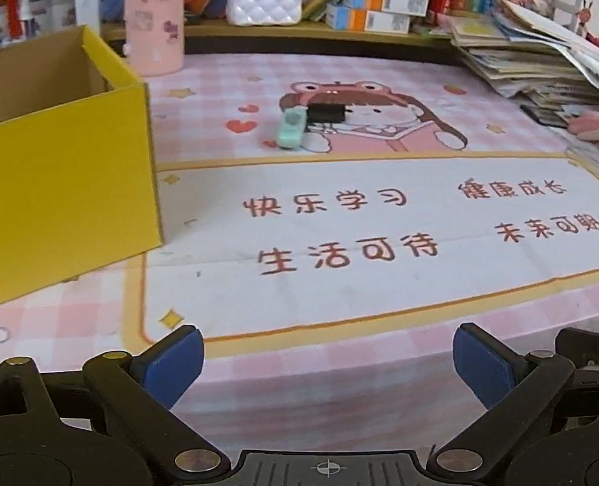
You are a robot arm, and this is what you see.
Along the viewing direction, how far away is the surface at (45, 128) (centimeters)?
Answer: 20.1 cm or so.
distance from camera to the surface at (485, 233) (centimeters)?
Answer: I'd estimate 34.0 cm.
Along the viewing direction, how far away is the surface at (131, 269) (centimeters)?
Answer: About 27.8 cm.
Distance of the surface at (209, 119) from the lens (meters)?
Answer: The camera is 0.462 m from the surface at (209, 119).
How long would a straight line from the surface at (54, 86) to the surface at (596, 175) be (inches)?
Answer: About 23.8 in, straight-line.
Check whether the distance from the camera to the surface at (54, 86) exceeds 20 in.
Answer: no
